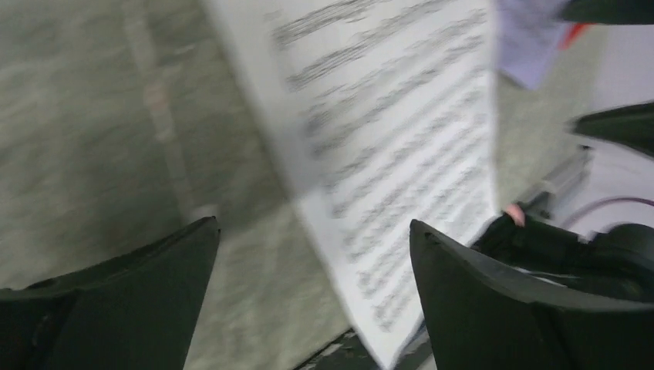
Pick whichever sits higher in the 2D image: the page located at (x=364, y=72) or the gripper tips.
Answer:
the page located at (x=364, y=72)
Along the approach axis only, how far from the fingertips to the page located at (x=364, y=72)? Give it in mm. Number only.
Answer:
91
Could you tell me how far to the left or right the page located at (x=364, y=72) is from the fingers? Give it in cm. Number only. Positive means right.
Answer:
2.7
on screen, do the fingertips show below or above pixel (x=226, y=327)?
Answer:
above
